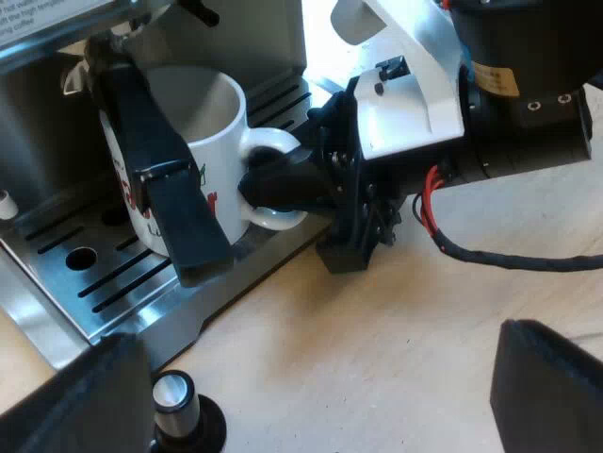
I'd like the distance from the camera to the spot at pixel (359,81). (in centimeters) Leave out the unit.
29.1
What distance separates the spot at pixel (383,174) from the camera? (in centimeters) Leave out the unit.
29.0
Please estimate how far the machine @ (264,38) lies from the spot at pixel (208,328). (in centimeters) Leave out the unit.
23.6
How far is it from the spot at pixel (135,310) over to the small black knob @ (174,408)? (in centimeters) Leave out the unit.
7.6
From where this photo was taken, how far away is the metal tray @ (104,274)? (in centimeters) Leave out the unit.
36.4
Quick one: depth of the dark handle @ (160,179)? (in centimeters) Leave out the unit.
22.4
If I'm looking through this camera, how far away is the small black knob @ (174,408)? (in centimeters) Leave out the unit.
29.9
